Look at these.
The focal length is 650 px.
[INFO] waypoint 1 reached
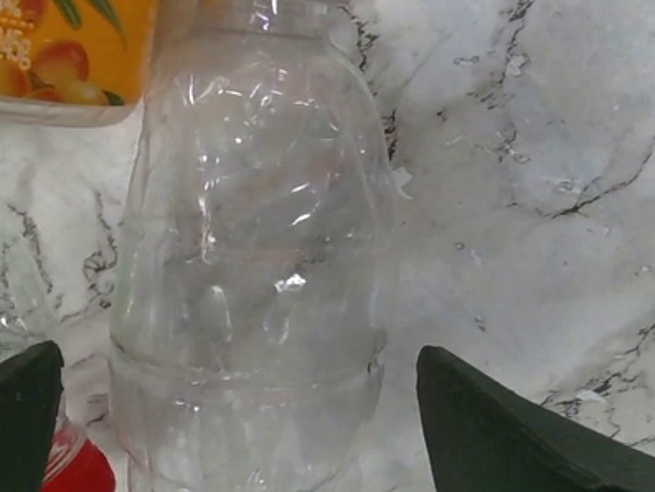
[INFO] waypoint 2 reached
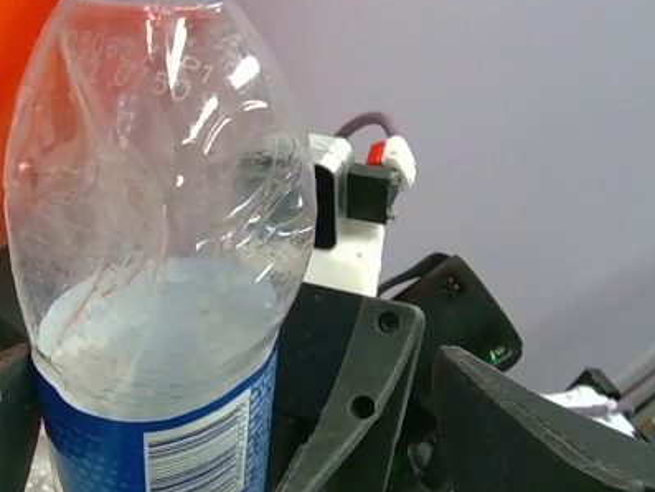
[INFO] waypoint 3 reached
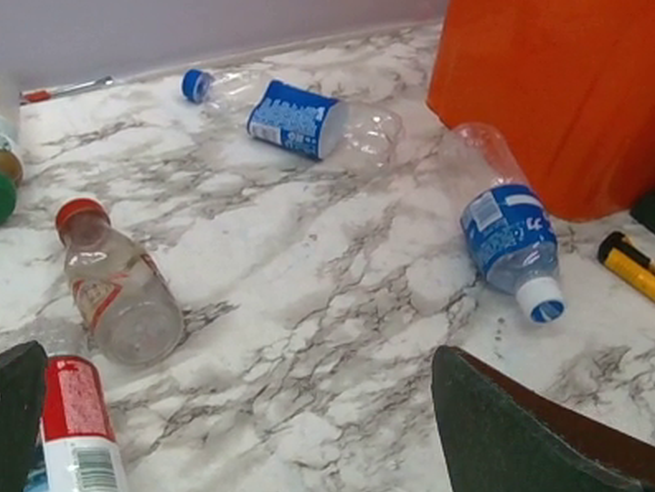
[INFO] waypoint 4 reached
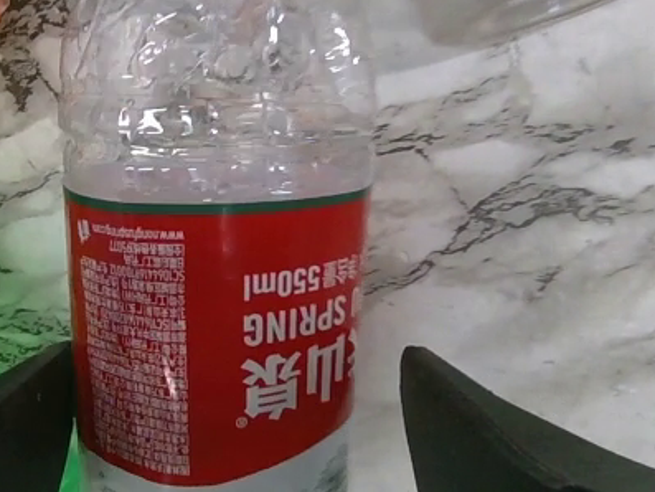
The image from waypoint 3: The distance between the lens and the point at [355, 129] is 603 mm.
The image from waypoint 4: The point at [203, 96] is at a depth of 104 mm.
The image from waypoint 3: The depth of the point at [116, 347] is 401 mm.
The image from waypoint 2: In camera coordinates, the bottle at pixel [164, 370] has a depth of 109 mm.
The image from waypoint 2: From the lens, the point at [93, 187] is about 98 mm away.
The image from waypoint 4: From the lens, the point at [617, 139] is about 162 mm away.
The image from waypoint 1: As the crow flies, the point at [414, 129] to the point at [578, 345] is 69 mm.
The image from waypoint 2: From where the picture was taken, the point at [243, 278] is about 113 mm away.
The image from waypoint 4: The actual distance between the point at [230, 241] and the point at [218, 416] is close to 32 mm.
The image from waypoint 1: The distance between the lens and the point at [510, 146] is 149 mm.
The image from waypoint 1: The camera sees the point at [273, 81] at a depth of 118 mm.
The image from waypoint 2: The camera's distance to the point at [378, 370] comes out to 210 mm.
